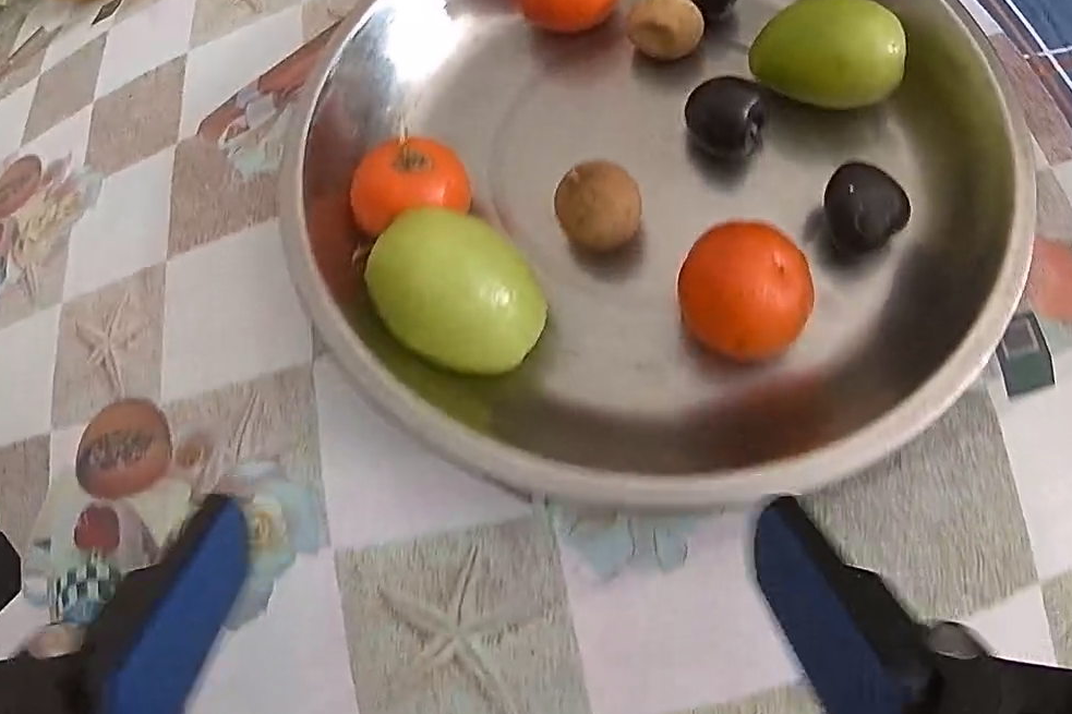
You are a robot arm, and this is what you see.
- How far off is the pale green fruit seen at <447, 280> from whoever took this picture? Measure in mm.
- 167 mm
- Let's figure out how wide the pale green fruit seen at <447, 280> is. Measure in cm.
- 4.9 cm
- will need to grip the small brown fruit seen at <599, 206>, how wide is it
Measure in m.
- 0.025 m
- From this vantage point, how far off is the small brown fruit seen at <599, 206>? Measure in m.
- 0.182 m
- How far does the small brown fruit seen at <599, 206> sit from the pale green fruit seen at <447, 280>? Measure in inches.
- 1.9 in
